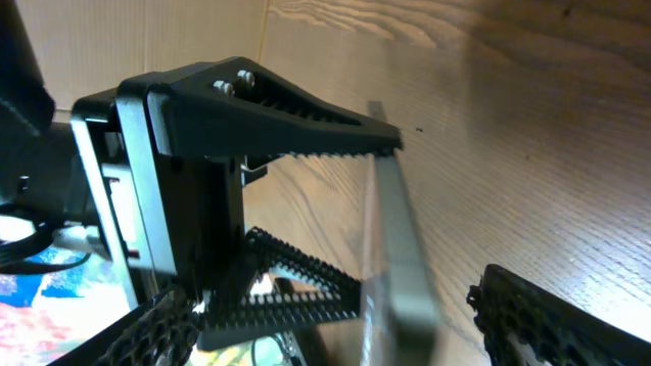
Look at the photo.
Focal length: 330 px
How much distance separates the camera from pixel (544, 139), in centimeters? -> Roughly 19.3 centimeters.
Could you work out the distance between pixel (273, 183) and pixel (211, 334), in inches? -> About 18.0 inches.
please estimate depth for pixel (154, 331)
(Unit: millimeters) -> Approximately 71 millimeters.
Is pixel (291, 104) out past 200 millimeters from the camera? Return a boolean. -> False
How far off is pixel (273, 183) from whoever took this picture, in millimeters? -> About 586 millimeters.
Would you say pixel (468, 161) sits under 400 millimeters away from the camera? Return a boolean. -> True
